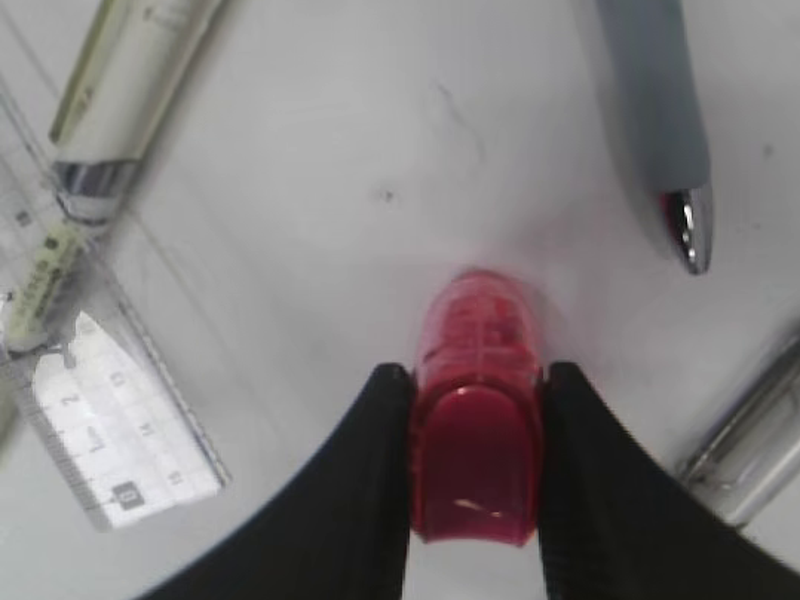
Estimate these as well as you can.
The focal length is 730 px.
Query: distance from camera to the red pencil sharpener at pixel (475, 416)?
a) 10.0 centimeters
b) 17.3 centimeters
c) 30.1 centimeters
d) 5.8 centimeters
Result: a
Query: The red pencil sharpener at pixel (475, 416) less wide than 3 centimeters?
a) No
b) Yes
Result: b
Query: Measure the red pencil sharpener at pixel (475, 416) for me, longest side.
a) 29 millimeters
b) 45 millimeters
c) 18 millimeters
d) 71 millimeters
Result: b
